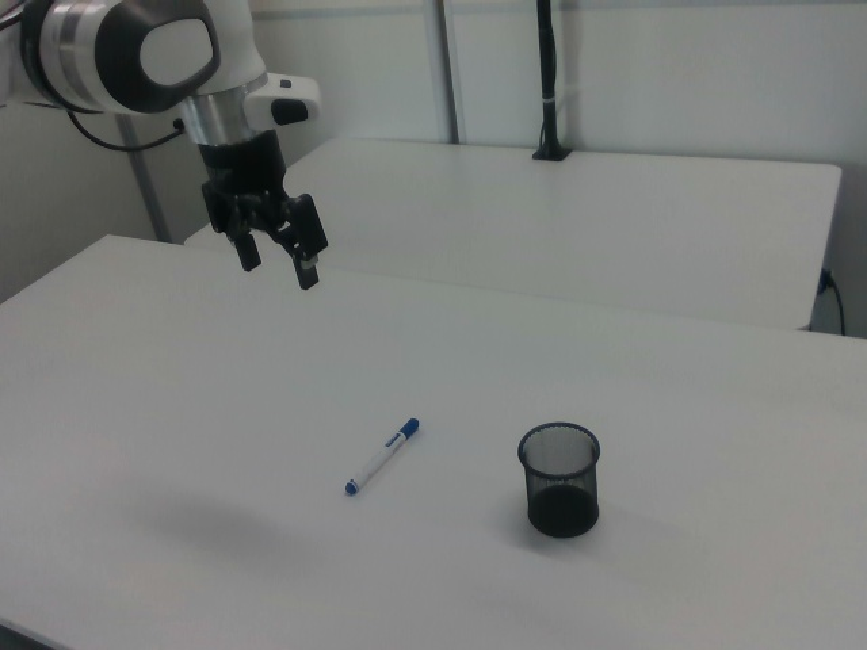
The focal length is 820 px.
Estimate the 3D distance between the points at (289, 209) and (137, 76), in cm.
19.3
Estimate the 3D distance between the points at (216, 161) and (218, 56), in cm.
10.9
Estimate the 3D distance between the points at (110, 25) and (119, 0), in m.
0.025
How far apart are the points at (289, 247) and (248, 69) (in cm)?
17.6
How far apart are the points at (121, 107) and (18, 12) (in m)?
0.129
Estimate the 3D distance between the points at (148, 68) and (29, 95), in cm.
13.2
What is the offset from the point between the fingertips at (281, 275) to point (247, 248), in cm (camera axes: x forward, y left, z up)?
1.0, 3.9, 3.0
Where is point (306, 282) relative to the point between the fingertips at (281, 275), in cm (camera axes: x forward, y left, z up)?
-3.7, -3.4, -0.9
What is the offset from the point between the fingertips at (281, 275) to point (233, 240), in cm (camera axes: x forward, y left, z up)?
-0.3, 5.1, 3.8
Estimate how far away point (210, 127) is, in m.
0.750
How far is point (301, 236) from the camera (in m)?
0.803
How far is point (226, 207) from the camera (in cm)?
88.5
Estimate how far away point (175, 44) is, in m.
0.657
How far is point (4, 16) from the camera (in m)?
0.689
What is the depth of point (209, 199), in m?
0.872
